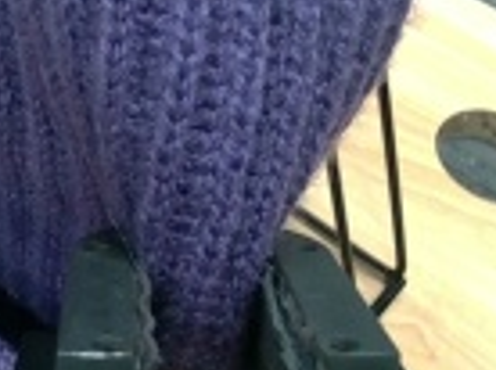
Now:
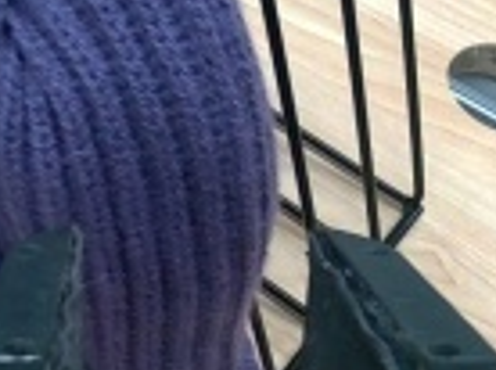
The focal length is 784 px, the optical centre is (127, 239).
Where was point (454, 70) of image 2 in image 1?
[443, 134]
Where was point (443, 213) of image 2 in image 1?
[428, 286]
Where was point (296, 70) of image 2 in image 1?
hidden
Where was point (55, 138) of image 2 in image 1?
moved
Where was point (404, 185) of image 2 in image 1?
[386, 254]
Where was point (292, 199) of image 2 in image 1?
hidden
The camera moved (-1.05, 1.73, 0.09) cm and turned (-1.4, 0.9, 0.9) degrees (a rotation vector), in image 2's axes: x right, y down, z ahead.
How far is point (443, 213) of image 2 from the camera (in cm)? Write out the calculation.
Match in image 1: (428, 286)
Lens distortion: small
With the camera's turn undone = (428, 286) rotated by (1.4, -0.9, -0.9) degrees = (414, 262)
Shift in y = 262 - 213 = 49 px
Pixels from centre = 262 - 239 = 23 px
Depth = (focal length × move down - pixels from centre × move ahead) / shift = (784 × 1.73 - 23 × 0.09) / 49 = (1356.32 - 2.07) / 49 = 1354.25 / 49 = 27.6 cm
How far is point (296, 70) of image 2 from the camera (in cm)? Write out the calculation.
Match in image 1: hidden, so can't triangulate
Estimated depth ≈ 31.4 cm
